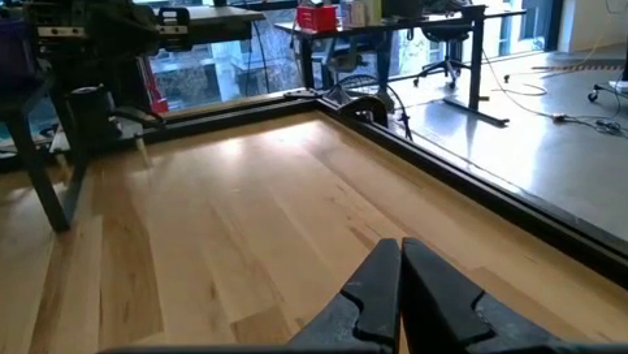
Input: what is distance of pixel [481, 130] to the camera
In cm, please.
Output: 298.5
Input: Distance from camera: which is greater, pixel [269, 1] or pixel [146, 272]?
Output: pixel [269, 1]
Input: Depth estimate for pixel [229, 67], please. In cm, please.
Output: 347.5
Input: Is pixel [441, 175] less than 80 cm away from where the picture was taken?
Output: yep
